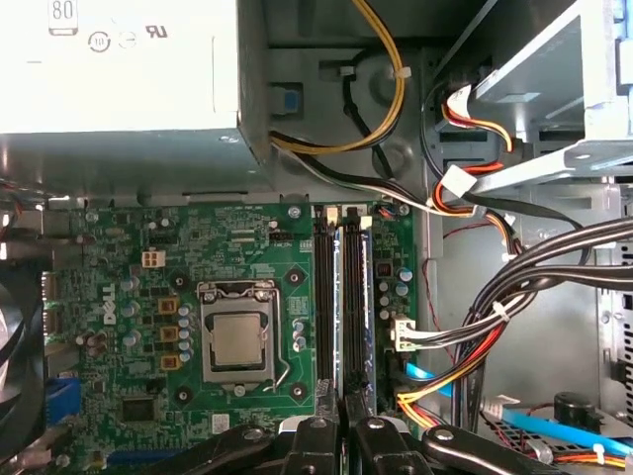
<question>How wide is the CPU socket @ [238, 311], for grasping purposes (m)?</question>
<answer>0.046 metres</answer>
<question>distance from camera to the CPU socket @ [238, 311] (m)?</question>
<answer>0.254 metres</answer>
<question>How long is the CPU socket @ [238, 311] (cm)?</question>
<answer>6.7 centimetres</answer>
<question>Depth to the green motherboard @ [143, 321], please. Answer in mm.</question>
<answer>256 millimetres</answer>
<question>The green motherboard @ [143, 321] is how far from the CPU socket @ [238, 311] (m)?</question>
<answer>0.063 metres</answer>
